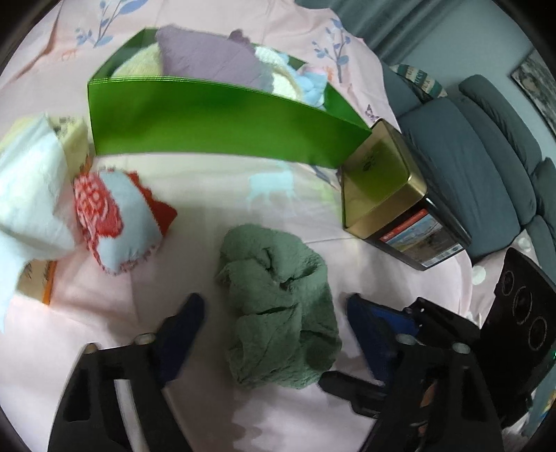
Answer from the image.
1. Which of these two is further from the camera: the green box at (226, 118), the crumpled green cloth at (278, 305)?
The green box.
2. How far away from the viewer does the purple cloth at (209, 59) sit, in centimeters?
12.9 centimeters.
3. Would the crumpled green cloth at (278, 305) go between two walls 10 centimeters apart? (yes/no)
Yes.
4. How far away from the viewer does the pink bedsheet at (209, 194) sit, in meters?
0.155 meters.
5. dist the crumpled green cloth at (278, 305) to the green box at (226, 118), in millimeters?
137 millimeters.
